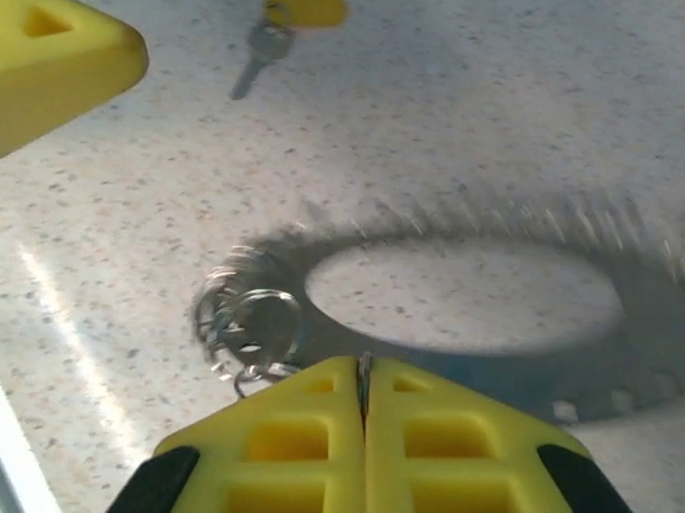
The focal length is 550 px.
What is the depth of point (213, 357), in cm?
27.4
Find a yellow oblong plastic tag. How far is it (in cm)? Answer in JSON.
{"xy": [307, 9], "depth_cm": 32.2}
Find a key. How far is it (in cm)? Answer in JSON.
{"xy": [270, 41], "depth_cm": 31.7}
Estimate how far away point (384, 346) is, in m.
0.277
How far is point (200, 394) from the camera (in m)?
0.269
